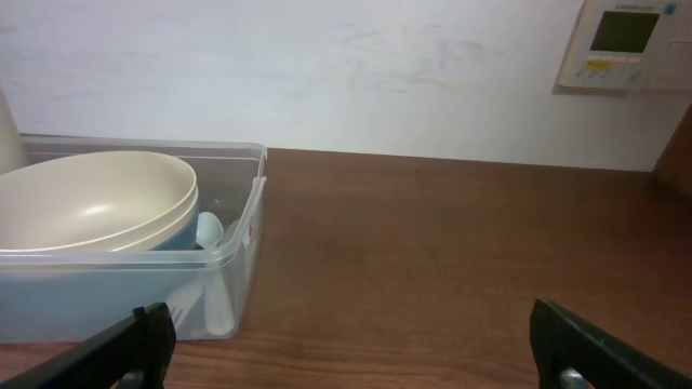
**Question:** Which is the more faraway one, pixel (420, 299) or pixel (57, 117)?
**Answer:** pixel (57, 117)

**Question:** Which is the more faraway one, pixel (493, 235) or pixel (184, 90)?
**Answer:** pixel (184, 90)

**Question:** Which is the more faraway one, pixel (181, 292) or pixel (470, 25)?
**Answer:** pixel (470, 25)

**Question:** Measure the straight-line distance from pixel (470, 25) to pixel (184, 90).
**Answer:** around 468 millimeters

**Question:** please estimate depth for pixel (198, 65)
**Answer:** around 563 millimeters

